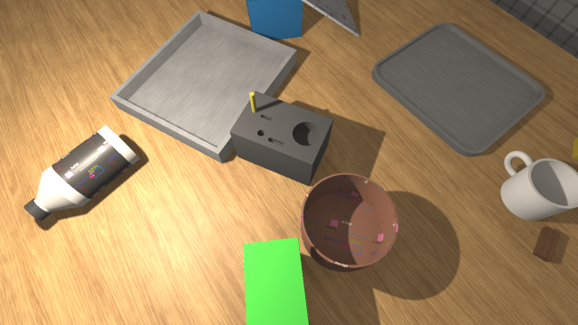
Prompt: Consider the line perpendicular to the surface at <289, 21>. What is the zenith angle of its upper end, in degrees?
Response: 90

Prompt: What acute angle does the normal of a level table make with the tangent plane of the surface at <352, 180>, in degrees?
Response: 2

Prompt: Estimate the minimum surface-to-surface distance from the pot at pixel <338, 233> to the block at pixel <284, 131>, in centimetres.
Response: 2.1

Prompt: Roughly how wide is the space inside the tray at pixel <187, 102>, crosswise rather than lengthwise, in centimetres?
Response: 20.8

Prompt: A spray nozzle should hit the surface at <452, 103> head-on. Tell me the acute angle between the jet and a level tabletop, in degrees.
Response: 90

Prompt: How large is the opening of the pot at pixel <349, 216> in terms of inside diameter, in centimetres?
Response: 11.7

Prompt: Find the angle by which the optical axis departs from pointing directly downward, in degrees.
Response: 26

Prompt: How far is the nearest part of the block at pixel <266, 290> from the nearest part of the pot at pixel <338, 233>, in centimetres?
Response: 1.1

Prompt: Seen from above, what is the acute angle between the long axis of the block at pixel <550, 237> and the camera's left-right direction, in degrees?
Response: 54

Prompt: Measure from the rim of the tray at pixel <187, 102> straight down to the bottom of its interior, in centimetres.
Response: 2.5

